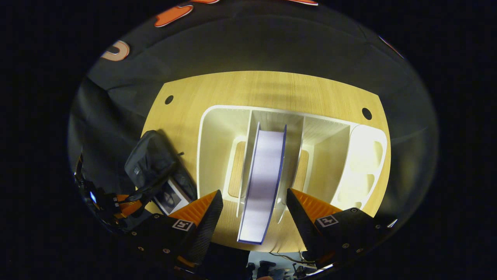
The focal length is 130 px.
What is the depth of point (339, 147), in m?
0.182
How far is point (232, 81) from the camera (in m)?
0.422
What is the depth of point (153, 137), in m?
0.376
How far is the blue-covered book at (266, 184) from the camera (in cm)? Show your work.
Actual size ≈ 2.9 cm
Edge pixels: (248, 181), (278, 186)
Size in pixels = √((278 - 248)² + (186 - 181)²) = 30 px
Distance from the camera = focal length · actual size / size in pixels = 130 · 2.9 / 30 = 12.6 cm
